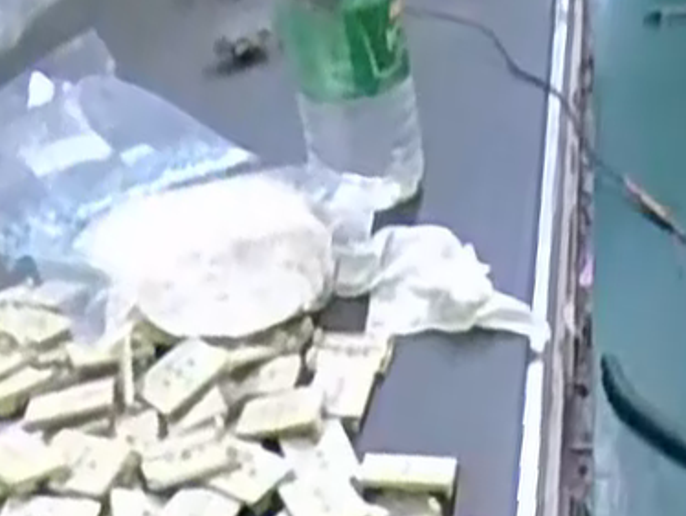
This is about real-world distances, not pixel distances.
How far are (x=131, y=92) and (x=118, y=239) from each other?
22.6 centimetres

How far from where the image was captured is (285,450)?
54.5 centimetres

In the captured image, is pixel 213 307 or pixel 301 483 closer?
pixel 301 483

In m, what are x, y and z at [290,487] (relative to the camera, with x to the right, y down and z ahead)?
(-0.020, 0.090, 0.522)

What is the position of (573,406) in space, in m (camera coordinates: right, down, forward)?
(0.108, 0.069, 0.620)

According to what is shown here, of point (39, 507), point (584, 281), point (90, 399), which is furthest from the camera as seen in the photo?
point (584, 281)

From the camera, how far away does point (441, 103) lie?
32.83 inches

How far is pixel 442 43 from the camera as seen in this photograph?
0.809m

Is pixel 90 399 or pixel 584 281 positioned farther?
pixel 584 281

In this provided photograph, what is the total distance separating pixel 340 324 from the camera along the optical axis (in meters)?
0.621

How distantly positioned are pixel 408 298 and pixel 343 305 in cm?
3.5

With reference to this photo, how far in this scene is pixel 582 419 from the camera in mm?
618

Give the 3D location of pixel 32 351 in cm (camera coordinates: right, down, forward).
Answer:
(-14.1, 4.2, 60.3)

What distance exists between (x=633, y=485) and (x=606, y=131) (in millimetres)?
401

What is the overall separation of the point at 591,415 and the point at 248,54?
37.0cm

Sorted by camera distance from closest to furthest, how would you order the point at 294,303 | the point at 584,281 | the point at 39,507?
the point at 39,507 < the point at 294,303 < the point at 584,281

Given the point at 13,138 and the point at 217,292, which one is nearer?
the point at 217,292

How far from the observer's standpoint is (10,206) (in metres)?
0.749

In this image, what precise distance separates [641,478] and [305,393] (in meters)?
0.146

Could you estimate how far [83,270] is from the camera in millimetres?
643

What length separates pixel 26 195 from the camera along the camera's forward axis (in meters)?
0.755

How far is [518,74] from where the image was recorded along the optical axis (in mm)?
819
